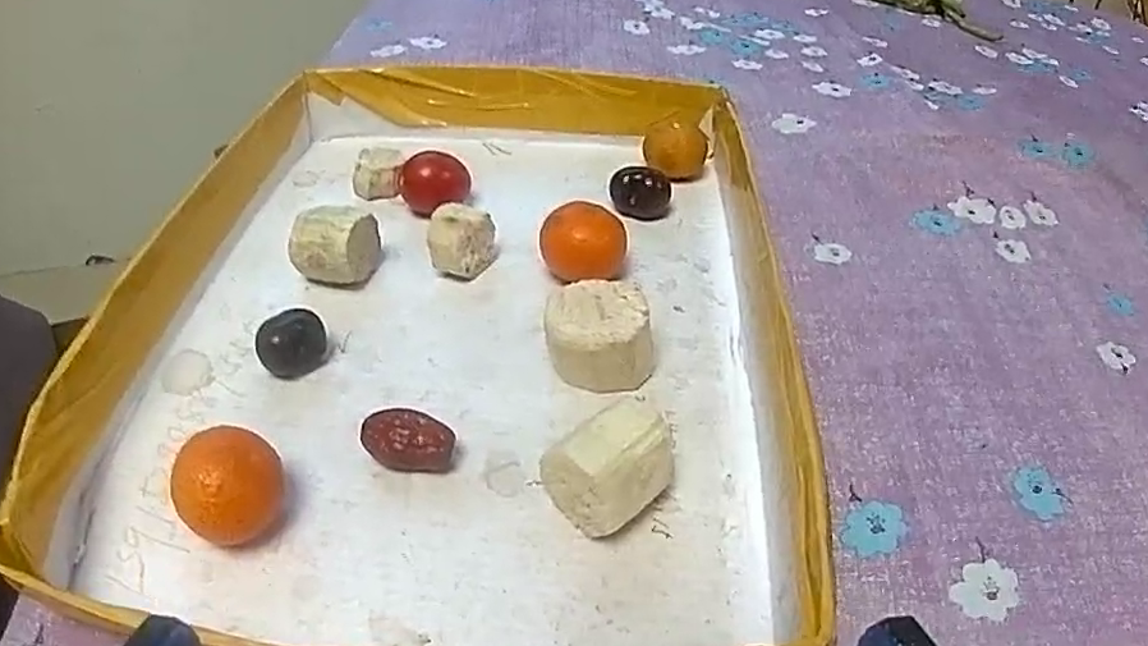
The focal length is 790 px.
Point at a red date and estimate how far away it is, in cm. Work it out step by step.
Location: (399, 439)
Edges: (361, 440), (455, 440)
Span in pixels = 455 − 361 = 94 px
Actual span ≈ 3.0 cm
Depth = focal length × actual span / span in pixels = 790 × 3.0 / 94 = 25.2 cm
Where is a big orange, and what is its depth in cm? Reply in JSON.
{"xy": [229, 473], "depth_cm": 20.9}
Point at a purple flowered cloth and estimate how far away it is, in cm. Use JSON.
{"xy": [1124, 427], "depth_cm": 24.6}
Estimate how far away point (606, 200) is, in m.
0.363
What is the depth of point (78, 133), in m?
1.473
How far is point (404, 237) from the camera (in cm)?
34.0
